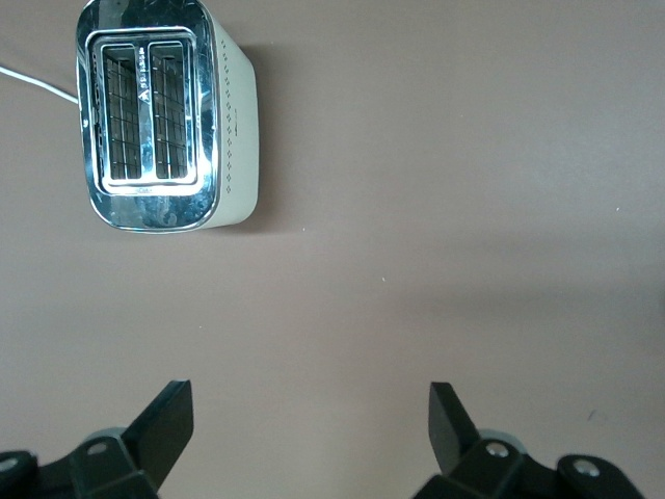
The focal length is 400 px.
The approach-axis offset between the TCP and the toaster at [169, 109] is 323 millimeters.
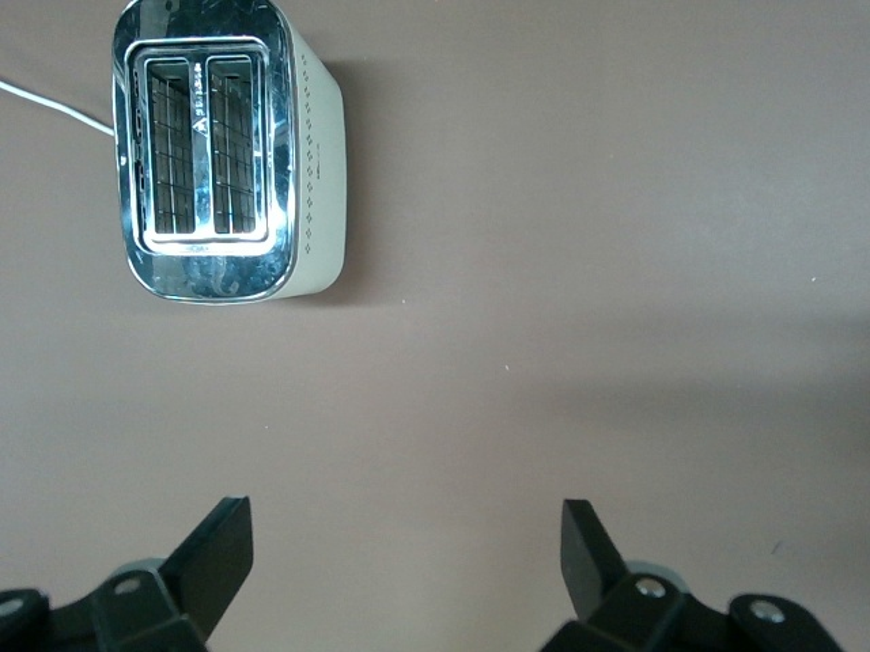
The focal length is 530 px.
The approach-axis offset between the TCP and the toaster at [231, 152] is 321 millimeters.
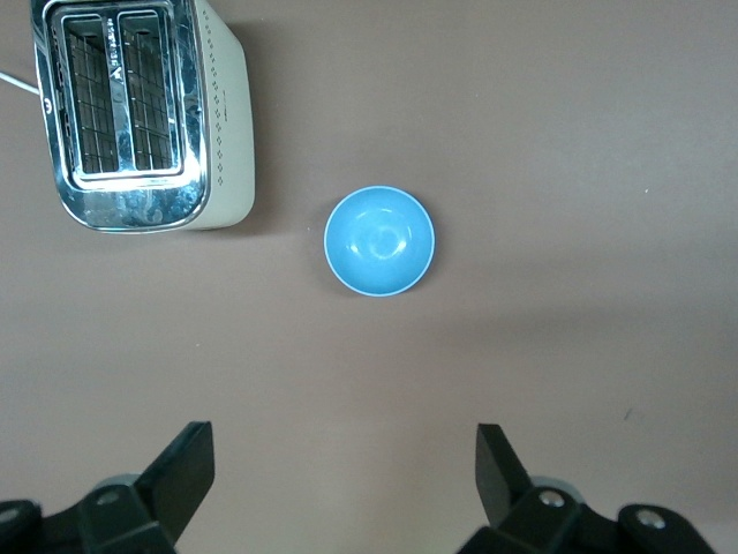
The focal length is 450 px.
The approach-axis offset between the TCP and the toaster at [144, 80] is 305 millimeters.
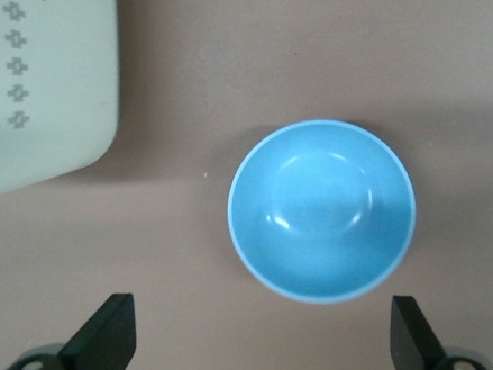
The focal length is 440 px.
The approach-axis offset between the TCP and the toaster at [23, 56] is 61 millimeters.
